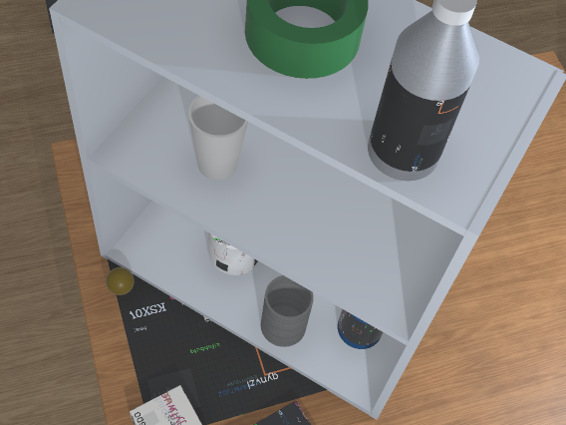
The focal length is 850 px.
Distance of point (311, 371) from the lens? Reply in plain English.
Measured from the camera, point (311, 371) is 118 cm away.
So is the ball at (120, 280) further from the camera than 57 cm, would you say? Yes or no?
Yes.
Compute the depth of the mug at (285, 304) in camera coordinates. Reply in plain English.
The mug at (285, 304) lies at roughly 122 cm from the camera.
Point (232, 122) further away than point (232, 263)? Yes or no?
No.
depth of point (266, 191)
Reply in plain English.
Along the camera's viewing axis, point (266, 191) is 104 cm out.
